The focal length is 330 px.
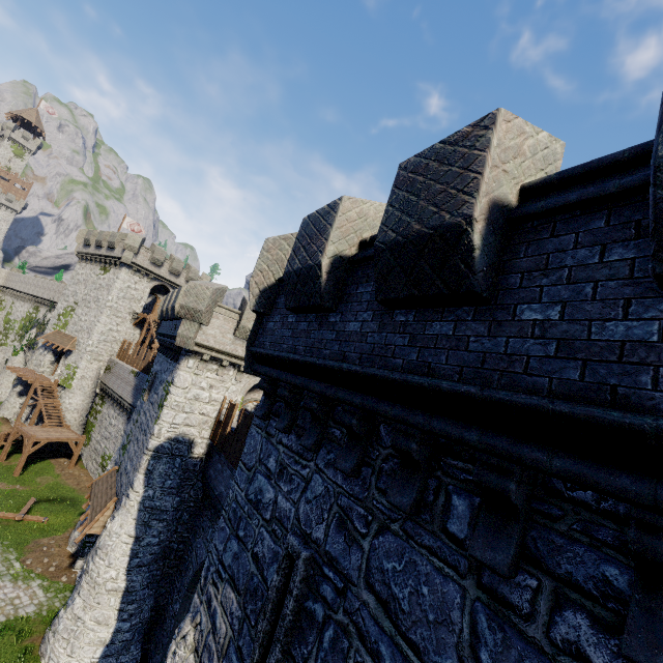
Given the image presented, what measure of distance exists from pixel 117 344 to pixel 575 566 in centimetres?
4227

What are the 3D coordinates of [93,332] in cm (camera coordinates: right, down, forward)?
(-2463, 5, 3434)

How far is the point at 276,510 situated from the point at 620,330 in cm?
525

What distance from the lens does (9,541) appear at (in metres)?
19.7

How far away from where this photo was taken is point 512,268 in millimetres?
3002

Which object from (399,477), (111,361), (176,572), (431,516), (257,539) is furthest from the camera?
(111,361)

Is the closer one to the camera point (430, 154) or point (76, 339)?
point (430, 154)

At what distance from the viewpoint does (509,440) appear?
2602mm

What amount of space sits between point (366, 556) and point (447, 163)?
439 cm

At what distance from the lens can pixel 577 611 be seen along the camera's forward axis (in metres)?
2.26

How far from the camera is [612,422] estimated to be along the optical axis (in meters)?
2.03

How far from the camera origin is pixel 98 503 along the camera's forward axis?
1725 cm

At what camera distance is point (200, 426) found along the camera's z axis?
54.3ft

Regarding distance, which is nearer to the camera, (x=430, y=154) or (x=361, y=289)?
(x=430, y=154)

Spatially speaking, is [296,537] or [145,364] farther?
[145,364]

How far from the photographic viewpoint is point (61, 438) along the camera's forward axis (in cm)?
2861

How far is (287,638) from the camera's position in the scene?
4.23 m

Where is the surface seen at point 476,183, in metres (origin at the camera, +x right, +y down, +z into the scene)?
(1.31, -1.33, 3.00)

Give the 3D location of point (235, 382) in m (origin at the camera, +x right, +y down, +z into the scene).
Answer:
(-5.05, 2.70, 17.47)

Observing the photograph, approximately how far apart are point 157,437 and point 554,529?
1673cm

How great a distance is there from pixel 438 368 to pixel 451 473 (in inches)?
42.1

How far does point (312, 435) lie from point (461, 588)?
2748 mm

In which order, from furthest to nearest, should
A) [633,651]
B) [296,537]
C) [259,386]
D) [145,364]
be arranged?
[145,364] → [259,386] → [296,537] → [633,651]
